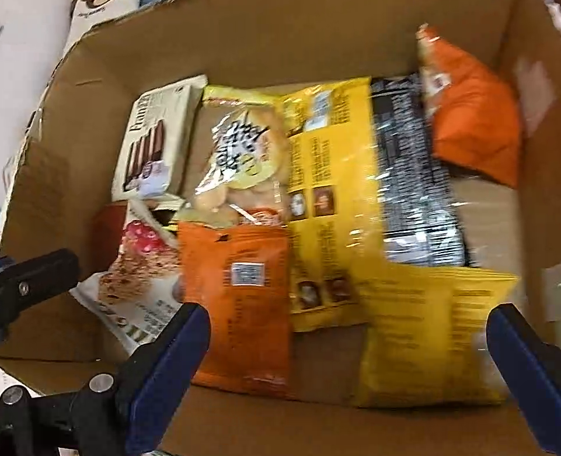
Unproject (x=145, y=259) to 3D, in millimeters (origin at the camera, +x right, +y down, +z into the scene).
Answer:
(-94, 23, 238)

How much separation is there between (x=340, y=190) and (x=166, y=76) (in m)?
0.19

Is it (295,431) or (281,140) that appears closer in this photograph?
(295,431)

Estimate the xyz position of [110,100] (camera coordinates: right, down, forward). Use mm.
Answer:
(-164, -114, 296)

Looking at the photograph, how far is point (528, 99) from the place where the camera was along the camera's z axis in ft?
0.60

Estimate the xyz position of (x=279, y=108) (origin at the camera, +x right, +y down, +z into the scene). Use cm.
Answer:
(-0.3, -9.0, 26.3)

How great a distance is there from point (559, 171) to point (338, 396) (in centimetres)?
19.4

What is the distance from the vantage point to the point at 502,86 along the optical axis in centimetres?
19.5

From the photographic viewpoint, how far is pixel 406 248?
0.658 feet

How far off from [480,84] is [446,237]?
3.96 inches

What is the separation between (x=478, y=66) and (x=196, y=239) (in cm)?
22.2

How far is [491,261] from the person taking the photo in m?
0.21

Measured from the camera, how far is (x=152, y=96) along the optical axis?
0.991 ft

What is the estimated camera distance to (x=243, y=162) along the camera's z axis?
248mm

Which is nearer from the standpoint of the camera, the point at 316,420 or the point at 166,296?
the point at 316,420

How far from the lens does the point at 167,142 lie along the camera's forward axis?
278 millimetres

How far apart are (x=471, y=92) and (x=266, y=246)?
162mm

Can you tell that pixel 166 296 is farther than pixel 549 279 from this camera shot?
Yes

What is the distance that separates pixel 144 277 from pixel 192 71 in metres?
0.17

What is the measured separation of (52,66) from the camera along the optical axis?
3.687 ft

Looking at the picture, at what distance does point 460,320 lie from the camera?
0.17 meters
